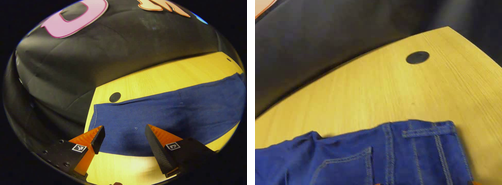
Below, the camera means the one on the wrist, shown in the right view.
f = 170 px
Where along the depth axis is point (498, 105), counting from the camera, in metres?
Depth: 0.204 m.
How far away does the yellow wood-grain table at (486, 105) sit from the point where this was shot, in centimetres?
Depth: 21.4 cm.
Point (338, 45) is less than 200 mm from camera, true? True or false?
False
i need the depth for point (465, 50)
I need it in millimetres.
It's roughly 333 mm from the lens.
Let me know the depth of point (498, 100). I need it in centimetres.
Looks like 21.0 cm.
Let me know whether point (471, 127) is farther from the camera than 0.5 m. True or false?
False
